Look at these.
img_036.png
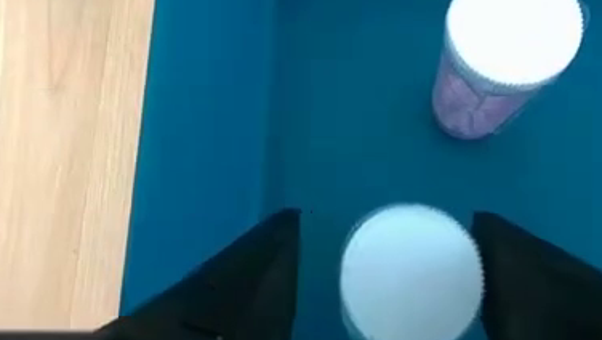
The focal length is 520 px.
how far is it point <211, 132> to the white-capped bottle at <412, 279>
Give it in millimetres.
61 millimeters
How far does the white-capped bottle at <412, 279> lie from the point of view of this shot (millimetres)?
95 millimeters
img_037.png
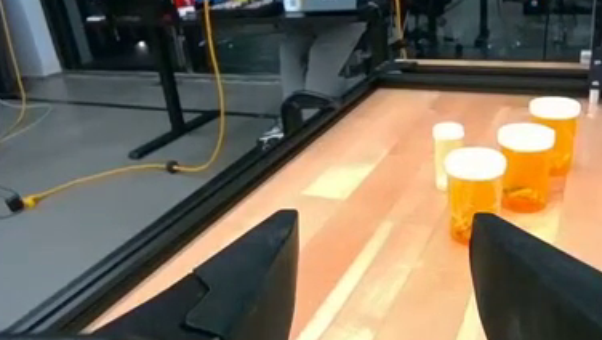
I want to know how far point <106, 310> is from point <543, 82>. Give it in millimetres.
623 millimeters
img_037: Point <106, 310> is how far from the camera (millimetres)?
377 millimeters
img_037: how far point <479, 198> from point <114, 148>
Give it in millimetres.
3099 millimeters
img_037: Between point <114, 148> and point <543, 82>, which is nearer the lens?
point <543, 82>
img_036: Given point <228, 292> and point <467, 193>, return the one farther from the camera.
point <467, 193>
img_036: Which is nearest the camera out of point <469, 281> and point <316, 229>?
point <469, 281>
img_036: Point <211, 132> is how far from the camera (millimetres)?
128 millimeters
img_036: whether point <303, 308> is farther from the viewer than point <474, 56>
yes
